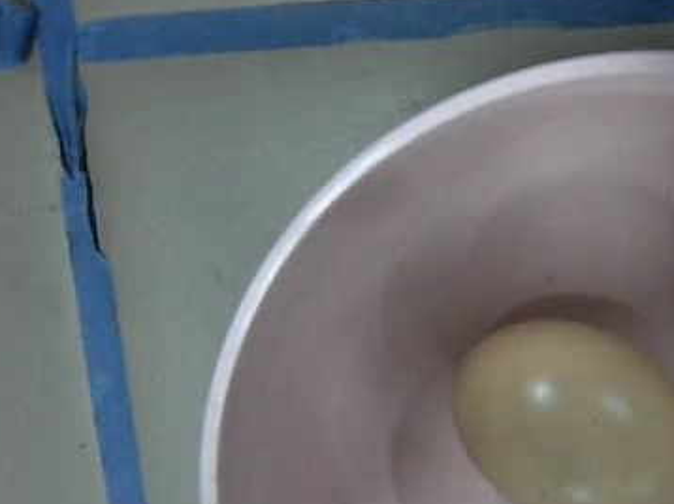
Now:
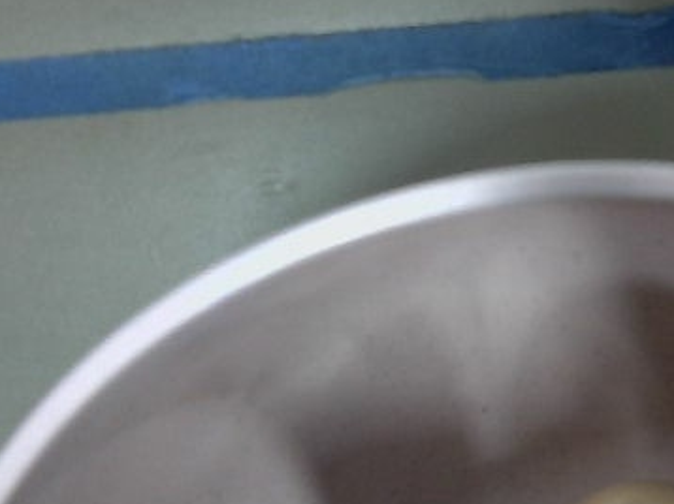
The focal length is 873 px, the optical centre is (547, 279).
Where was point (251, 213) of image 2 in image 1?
[389, 123]
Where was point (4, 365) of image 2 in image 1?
[204, 233]
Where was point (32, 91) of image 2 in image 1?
[237, 31]
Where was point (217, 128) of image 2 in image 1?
[368, 60]
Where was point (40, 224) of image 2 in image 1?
[237, 129]
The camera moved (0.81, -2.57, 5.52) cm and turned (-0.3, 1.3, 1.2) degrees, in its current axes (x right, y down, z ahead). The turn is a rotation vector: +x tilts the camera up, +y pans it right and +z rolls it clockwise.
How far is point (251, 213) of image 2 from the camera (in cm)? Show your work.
In image 1: (389, 123)
Lens distortion: small
Corrected for the turn = (389, 123) rotated by (0.3, -1.3, -1.2) degrees = (365, 121)
Shift in x = 365 - 251 = 114 px
Pixels from centre = 365 - 547 = -182 px
Depth = (focal length * move right - pixels from centre * move ahead) / shift = (873 * 0.81 - (-182) * 5.52) / 114 = (707.13 - (-1004.64)) / 114 = 1711.77 / 114 = 15.0 cm
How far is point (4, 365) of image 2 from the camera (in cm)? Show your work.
In image 1: (204, 233)
Lens distortion: small
Corrected for the turn = (204, 233) rotated by (0.3, -1.3, -1.2) degrees = (180, 235)
Shift in x = 180 - 4 = 176 px
Pixels from centre = 180 - 547 = -367 px
Depth = (focal length * move right - pixels from centre * move ahead) / shift = (873 * 0.81 - (-367) * 5.52) / 176 = (707.13 - (-2025.84)) / 176 = 2732.97 / 176 = 15.5 cm
